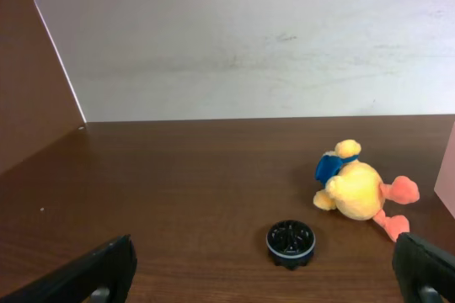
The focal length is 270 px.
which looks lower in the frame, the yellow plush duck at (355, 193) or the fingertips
In the frame, the fingertips appear lower than the yellow plush duck at (355, 193).

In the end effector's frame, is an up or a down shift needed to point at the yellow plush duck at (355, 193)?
To aim directly at the yellow plush duck at (355, 193), the end effector must shift, in its own frame, down.

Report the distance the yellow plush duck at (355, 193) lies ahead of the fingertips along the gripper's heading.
In the gripper's forward direction, the gap from the tips to the yellow plush duck at (355, 193) measures 183 millimeters.

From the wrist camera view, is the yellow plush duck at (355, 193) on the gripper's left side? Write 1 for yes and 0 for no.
0

